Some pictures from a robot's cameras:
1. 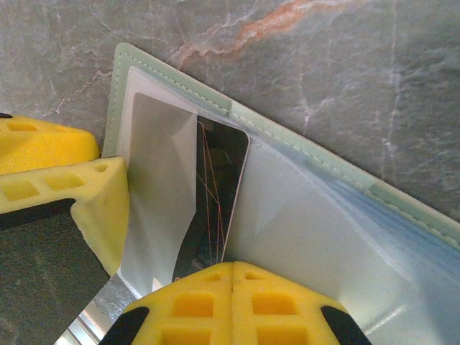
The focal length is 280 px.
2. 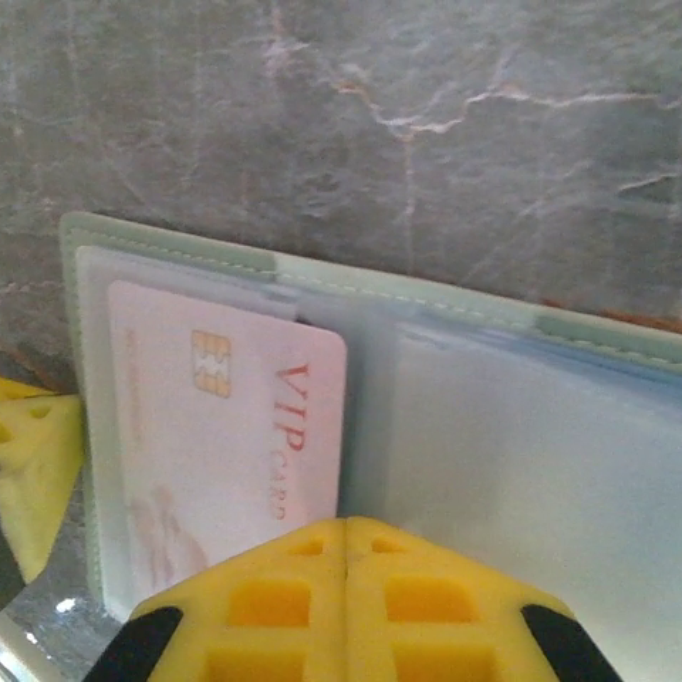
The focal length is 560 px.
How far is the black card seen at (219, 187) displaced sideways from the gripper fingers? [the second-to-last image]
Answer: left 0.2in
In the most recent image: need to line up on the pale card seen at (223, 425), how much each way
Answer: left 1.0in, up 0.3in
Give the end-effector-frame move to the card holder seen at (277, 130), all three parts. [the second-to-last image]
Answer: right 0.5in, up 1.9in, forward 0.3in
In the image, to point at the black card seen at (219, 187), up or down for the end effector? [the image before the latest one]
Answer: up
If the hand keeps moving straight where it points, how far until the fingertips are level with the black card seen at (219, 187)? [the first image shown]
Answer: ~0.5in
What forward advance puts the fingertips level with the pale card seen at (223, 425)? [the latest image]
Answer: ~0.9in
